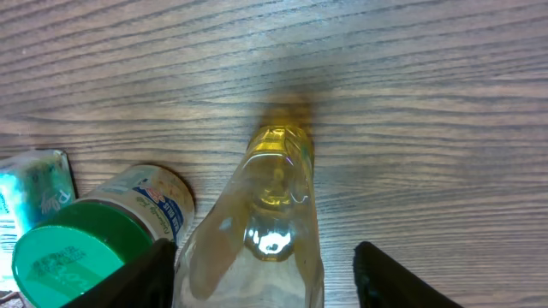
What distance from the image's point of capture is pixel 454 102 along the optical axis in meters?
0.171

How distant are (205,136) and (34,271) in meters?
0.117

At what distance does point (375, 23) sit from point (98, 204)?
18.5cm

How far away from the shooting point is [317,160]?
19.3 centimetres

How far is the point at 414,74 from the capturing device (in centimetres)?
16.9

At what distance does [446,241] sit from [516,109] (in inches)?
3.91

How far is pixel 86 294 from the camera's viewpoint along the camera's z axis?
58mm

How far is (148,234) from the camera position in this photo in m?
0.150

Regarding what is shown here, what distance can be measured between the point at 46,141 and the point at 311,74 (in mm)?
204

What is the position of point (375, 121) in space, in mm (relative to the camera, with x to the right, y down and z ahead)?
(68, -21, 180)

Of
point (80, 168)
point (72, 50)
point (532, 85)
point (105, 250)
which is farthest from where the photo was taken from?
point (80, 168)

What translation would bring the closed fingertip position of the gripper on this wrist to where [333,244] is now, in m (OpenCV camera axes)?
(0.048, 0.035, 0.117)

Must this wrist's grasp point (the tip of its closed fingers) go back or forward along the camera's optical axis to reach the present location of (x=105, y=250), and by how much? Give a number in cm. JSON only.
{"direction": "forward", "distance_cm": 3.6}

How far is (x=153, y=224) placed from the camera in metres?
0.157

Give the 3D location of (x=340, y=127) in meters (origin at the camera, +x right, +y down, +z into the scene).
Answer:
(0.046, -0.017, 0.184)

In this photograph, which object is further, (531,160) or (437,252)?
(437,252)

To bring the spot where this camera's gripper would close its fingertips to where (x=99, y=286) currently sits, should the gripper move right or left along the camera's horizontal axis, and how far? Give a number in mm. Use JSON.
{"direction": "left", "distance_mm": 38}

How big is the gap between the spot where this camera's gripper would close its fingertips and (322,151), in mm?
108

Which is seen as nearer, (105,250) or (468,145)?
(105,250)

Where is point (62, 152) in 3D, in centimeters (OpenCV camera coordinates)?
(-15.8, 0.0, 20.9)

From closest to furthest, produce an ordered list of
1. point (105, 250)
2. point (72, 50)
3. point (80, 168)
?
point (105, 250)
point (72, 50)
point (80, 168)

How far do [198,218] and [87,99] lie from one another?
0.386 feet

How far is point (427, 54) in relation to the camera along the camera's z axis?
0.540ft

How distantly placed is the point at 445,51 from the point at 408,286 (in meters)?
0.153

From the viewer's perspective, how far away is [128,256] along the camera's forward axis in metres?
0.135

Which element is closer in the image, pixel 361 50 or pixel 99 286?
pixel 99 286

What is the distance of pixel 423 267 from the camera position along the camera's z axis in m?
0.209
